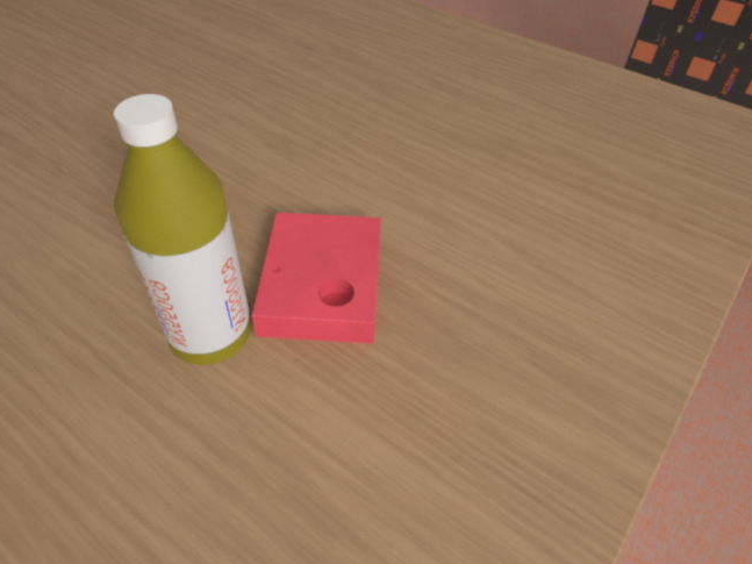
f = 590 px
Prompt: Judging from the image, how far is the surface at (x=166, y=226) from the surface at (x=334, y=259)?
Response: 17 centimeters.

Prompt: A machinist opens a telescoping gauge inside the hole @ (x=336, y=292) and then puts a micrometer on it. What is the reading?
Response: 3 centimeters.

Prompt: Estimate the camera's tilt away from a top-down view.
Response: 41°.

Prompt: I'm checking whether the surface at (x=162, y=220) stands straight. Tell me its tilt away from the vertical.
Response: 26°.

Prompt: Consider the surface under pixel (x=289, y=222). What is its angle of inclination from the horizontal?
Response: 0°.

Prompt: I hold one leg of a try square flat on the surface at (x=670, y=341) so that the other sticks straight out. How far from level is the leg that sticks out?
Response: 90°.

